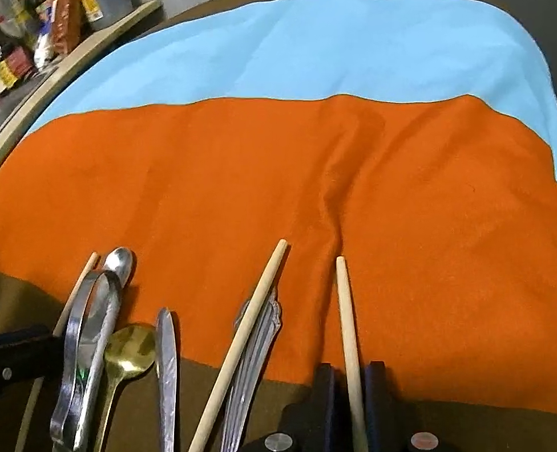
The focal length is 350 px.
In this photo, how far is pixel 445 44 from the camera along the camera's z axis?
0.197m

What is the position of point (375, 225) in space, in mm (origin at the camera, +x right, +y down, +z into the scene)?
(41, -1, 145)

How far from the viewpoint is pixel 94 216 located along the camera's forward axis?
0.198 meters

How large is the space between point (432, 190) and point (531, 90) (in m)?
0.121

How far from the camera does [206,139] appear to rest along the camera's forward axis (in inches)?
8.05

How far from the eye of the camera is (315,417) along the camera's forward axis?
0.083 m

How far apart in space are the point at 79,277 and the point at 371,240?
0.501ft

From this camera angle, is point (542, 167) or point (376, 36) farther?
point (376, 36)

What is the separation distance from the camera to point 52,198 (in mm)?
227

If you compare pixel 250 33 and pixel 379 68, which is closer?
pixel 379 68

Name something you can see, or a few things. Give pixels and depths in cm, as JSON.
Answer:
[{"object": "gold spoon", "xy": [130, 351], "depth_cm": 13.6}]

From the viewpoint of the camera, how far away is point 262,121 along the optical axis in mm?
199

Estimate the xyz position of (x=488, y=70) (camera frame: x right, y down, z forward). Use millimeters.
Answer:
(124, -105, 177)

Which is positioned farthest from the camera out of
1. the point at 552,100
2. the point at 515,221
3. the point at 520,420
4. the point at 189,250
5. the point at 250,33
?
the point at 250,33

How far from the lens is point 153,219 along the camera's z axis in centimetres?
18.1

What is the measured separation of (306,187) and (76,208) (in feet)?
0.511

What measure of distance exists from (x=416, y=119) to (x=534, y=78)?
0.362 ft

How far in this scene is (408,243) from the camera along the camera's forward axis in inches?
5.34
